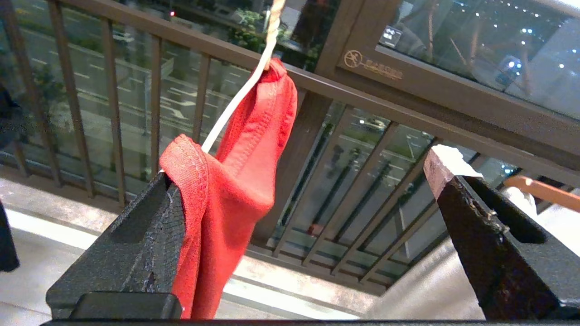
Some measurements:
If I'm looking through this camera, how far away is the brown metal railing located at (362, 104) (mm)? 735 mm
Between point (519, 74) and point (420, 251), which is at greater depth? point (420, 251)
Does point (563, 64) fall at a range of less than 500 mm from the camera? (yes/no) no
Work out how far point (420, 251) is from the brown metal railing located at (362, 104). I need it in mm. 691 mm
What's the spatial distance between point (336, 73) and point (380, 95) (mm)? 129 mm
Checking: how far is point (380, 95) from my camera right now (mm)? 752 mm
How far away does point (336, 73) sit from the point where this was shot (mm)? 736 mm
